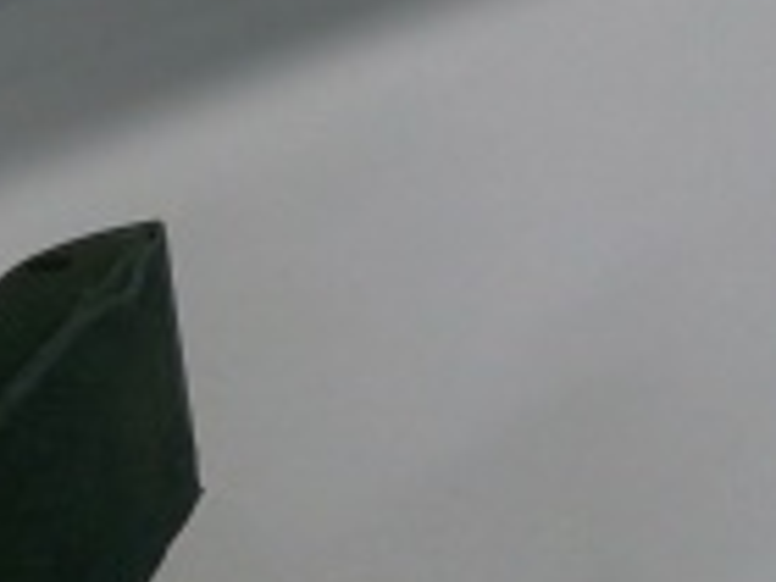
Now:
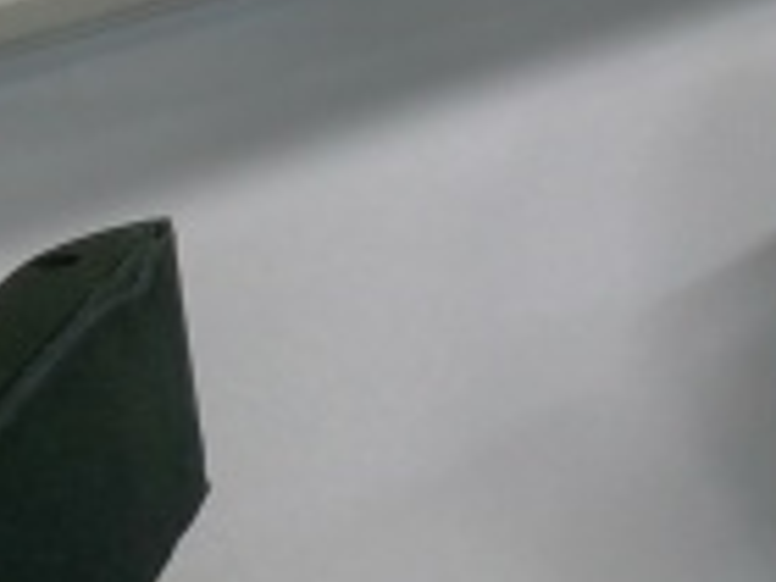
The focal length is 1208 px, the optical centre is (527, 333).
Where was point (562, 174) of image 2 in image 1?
[432, 129]
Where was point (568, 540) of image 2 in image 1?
[449, 526]
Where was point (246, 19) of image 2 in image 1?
out of view
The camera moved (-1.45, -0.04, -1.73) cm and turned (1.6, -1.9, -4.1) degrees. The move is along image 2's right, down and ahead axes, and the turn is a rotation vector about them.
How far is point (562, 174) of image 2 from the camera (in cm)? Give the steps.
Same point in image 1: (432, 129)
Lens distortion: small
Corrected for the turn = (432, 129) rotated by (-1.6, 1.9, 4.1) degrees = (486, 159)
Parallax in x = 486 - 562 = -76 px
Pixels from centre = 486 - 527 = -41 px
Depth = (focal length * move right - pixels from centre * move ahead) / parallax = (1208 * (-1.45) - (-41) * (-1.73)) / (-76) = (-1751.6 - 70.93) / (-76) = -1822.53 / (-76) = 24.0 cm
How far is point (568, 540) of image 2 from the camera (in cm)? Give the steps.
Same point in image 1: (449, 526)
Lens distortion: small
Corrected for the turn = (449, 526) rotated by (-1.6, 1.9, 4.1) degrees = (474, 556)
Parallax in x = 474 - 568 = -94 px
Pixels from centre = 474 - 527 = -53 px
Depth = (focal length * move right - pixels from centre * move ahead) / parallax = (1208 * (-1.45) - (-53) * (-1.73)) / (-94) = (-1751.6 - 91.69) / (-94) = -1843.29 / (-94) = 19.6 cm
